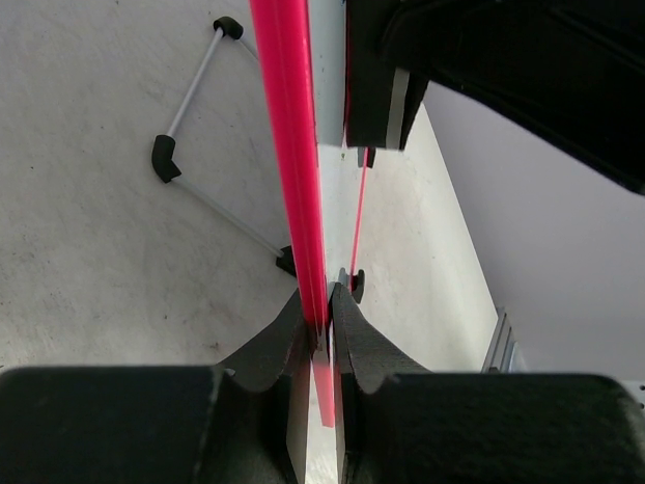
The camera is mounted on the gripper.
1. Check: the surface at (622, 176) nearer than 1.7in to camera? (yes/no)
no
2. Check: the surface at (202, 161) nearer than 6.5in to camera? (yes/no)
no
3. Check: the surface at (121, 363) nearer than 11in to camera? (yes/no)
yes
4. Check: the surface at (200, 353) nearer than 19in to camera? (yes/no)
yes
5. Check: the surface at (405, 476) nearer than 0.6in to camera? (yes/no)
no
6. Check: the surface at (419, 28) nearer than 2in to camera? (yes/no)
no
